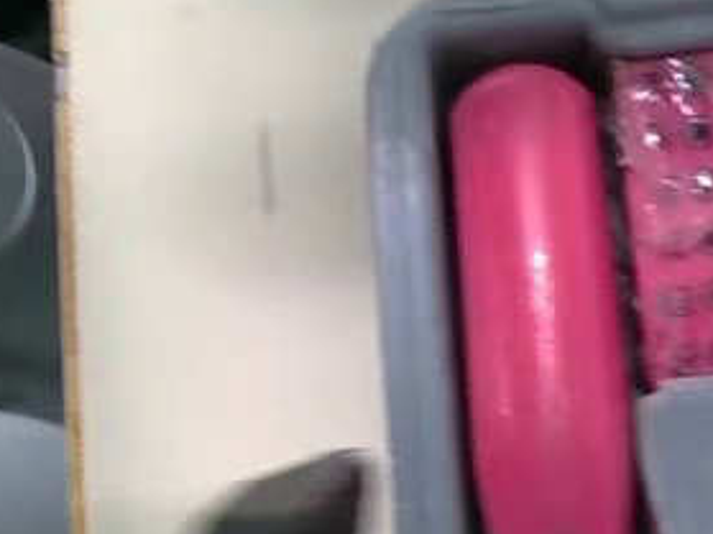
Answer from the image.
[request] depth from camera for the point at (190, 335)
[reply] 7.6 inches.
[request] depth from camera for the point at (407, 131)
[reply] 5.2 inches.
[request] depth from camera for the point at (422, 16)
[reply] 5.3 inches.
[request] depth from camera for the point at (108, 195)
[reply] 8.0 inches.
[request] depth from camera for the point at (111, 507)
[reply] 7.3 inches.
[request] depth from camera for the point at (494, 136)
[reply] 5.1 inches.
